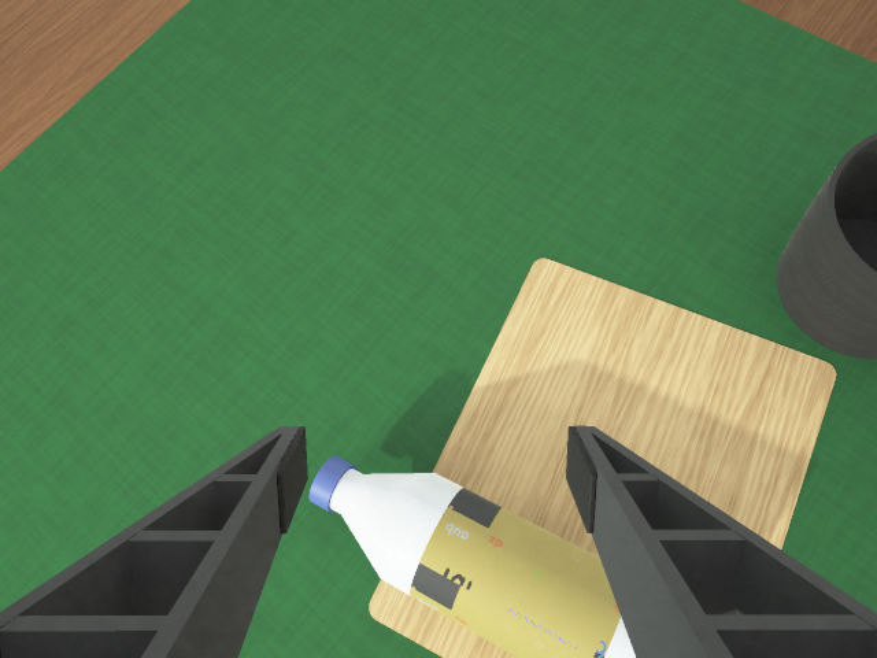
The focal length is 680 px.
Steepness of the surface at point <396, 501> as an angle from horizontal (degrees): 31
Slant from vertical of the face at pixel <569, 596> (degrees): 79
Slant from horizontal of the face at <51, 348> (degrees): 0
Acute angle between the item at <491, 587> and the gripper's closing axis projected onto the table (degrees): 28
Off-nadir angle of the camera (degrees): 22
